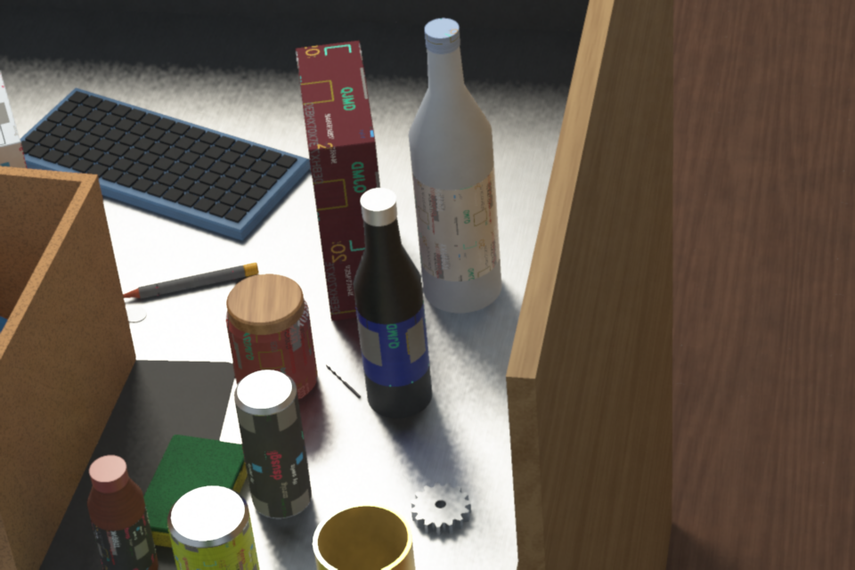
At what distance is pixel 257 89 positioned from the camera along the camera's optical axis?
7.913 feet

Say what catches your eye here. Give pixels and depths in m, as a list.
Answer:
- bottle (119, 517): 1.827 m

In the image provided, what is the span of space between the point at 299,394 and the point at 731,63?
1.873 meters

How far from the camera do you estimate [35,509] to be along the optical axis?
74.24 inches

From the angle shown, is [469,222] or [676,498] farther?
[676,498]

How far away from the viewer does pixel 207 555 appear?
1.762 meters

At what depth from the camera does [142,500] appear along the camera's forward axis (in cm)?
184.3

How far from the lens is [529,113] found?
7.695 feet

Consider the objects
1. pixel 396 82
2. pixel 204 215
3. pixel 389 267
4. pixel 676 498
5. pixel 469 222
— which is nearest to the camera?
pixel 389 267

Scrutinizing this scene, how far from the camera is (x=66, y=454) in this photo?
6.379ft

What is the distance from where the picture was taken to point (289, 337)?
6.511 feet

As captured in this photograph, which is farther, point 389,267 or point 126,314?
point 126,314

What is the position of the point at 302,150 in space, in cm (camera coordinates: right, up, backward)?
(-13.0, 14.1, -232.6)

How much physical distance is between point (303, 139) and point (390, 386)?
0.436 m

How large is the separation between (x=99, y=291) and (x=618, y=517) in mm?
565

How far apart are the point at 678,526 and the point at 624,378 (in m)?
0.857

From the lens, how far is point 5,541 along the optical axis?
6.022 feet

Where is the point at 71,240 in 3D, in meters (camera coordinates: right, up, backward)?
(-0.304, 0.038, -1.909)
